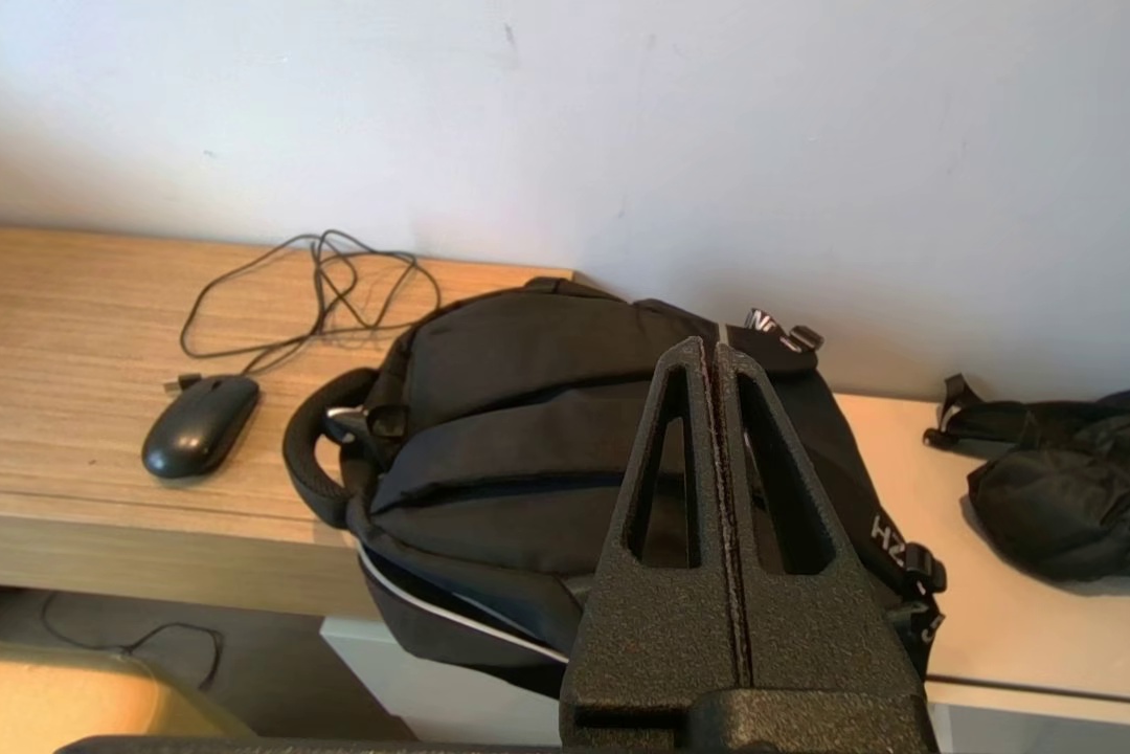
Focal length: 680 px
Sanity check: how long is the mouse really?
Probably 10.8 cm.
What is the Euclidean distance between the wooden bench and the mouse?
My estimate is 30.1 cm.
